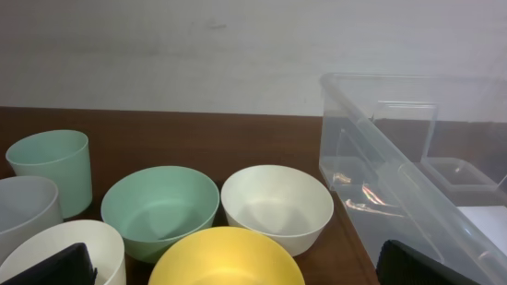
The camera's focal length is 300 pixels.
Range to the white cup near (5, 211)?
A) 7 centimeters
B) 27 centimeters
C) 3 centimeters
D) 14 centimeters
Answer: B
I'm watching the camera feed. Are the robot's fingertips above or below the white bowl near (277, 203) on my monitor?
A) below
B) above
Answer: A
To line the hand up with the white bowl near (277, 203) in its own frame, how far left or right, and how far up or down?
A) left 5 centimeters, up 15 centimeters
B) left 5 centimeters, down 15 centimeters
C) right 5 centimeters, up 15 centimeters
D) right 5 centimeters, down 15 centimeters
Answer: D
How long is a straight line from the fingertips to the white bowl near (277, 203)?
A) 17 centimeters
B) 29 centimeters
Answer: B
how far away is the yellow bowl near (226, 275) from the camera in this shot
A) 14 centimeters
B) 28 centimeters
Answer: B
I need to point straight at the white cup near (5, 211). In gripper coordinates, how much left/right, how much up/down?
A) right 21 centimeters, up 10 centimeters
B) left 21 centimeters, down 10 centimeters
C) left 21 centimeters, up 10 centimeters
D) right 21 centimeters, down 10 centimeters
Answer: B
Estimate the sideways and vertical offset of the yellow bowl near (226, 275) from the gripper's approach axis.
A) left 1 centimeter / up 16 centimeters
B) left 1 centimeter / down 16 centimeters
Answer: B
